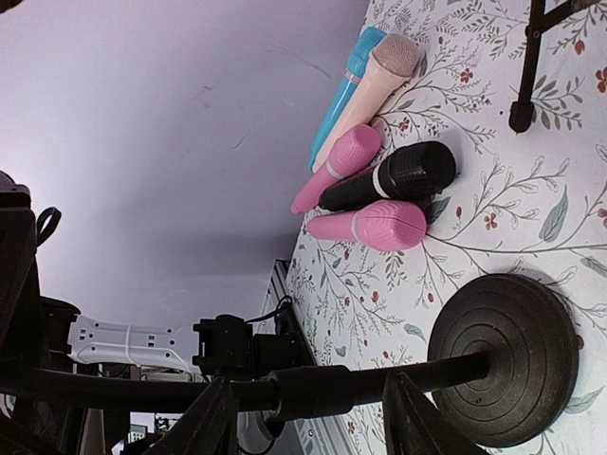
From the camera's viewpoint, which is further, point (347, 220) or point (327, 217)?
point (327, 217)

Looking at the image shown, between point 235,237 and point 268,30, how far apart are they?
1.252ft

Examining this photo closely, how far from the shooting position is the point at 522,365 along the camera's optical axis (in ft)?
0.452

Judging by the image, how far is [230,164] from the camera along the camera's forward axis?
55.0 centimetres

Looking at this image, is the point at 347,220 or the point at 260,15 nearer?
the point at 347,220

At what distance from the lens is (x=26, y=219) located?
0.343 ft

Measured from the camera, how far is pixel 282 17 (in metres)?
0.462

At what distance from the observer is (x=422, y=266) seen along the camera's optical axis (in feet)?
0.847

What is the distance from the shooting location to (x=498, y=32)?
0.194m

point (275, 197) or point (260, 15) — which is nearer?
point (260, 15)

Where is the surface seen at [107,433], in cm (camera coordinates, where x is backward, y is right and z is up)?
(-69.4, -58.3, -61.6)

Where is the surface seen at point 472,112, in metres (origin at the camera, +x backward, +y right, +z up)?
(-0.222, 0.133, 0.090)

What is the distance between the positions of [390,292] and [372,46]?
26.8 cm

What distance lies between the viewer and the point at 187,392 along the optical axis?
0.107 metres

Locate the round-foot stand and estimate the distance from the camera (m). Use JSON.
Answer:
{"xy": [502, 360], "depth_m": 0.150}

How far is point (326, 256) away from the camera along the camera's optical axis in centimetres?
43.6

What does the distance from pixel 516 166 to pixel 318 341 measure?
33.1 centimetres

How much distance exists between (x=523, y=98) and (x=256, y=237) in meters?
0.528
